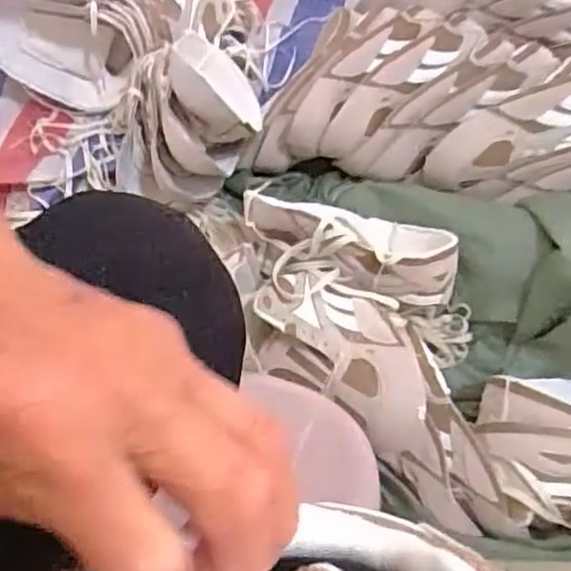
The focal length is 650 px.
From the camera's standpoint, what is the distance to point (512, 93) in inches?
32.36

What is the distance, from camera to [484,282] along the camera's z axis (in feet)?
2.538

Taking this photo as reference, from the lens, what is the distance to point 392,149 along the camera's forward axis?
84.3cm

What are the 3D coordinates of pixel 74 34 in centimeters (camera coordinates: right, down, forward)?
(-31.4, -36.5, 93.2)

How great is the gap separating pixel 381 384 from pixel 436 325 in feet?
0.634

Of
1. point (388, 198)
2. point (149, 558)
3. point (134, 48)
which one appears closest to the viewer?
point (149, 558)

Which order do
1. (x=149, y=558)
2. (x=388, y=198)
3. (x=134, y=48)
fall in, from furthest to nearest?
(x=134, y=48) → (x=388, y=198) → (x=149, y=558)

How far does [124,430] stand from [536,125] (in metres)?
0.778

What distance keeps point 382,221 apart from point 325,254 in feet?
0.513

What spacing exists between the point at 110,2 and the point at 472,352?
0.671 m

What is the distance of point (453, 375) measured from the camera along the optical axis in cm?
77.7

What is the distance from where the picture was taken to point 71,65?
96.6 cm

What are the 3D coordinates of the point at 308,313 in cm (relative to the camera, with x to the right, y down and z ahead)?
(1.7, 3.0, 65.0)

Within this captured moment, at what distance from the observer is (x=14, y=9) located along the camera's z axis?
0.888 meters

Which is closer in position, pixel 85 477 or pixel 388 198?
pixel 85 477

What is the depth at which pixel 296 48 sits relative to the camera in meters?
1.097

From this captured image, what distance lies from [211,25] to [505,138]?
42.3 cm

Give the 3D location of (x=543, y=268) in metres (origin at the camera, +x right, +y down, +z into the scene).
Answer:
(0.253, -0.013, 0.725)

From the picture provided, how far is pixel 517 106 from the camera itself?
2.641ft

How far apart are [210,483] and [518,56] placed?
2.653 ft

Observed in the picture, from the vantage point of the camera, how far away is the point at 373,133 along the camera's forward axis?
2.744 ft

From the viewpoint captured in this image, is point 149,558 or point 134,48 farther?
point 134,48
